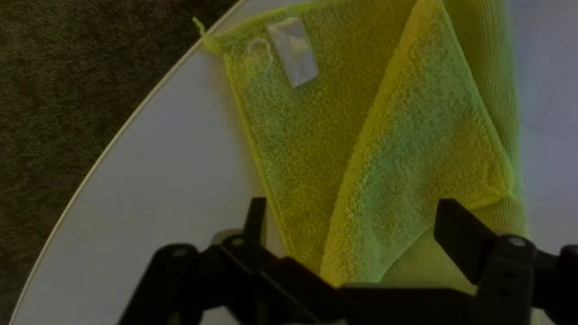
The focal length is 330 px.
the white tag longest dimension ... 3.8 cm.
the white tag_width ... 2.0 cm.
